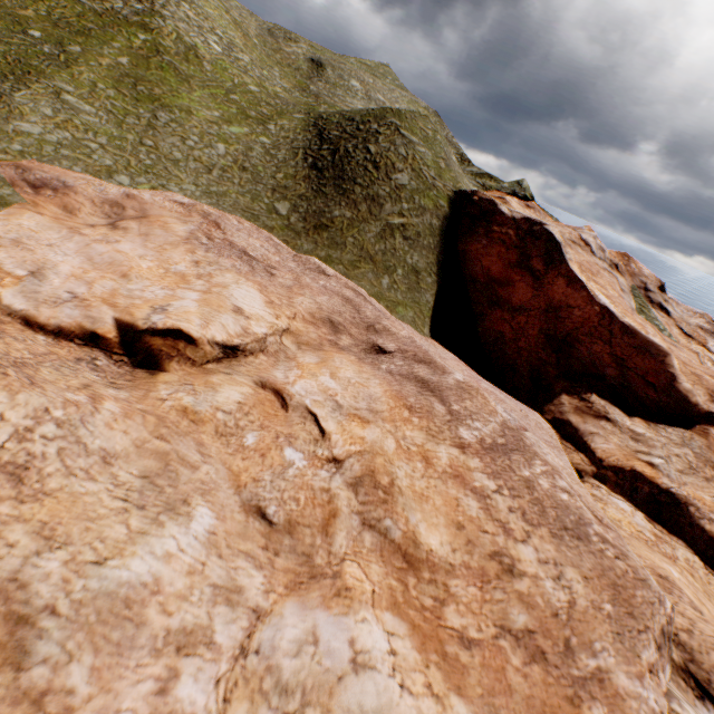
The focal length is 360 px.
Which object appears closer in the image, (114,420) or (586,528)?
(114,420)

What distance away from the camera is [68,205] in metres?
19.3

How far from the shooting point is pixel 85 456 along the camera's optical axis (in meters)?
9.88

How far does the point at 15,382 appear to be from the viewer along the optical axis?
964 centimetres

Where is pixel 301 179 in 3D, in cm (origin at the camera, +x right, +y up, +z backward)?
(-453, 1459, -2928)

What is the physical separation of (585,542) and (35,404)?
1742cm

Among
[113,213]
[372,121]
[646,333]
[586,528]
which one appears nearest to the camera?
[586,528]

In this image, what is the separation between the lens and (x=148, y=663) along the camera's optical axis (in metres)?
7.57

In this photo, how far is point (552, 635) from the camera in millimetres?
10008

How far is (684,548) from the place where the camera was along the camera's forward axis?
17797mm

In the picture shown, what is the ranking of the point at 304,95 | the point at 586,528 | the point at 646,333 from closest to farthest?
the point at 586,528 → the point at 646,333 → the point at 304,95

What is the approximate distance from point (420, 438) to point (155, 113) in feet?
104

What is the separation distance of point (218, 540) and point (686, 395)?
30025 millimetres

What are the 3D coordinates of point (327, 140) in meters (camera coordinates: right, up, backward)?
(-2.64, 19.38, -31.89)

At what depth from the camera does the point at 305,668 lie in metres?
8.52

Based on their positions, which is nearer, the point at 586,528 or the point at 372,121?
the point at 586,528

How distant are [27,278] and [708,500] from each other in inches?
1362

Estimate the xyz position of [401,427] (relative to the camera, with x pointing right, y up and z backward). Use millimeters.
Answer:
(1830, -2942, -14828)

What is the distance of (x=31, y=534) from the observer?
314 inches

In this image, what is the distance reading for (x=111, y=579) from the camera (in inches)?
321

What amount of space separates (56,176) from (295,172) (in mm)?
16088

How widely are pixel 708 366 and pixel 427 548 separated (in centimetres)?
3814

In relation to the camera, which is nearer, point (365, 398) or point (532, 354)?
point (365, 398)
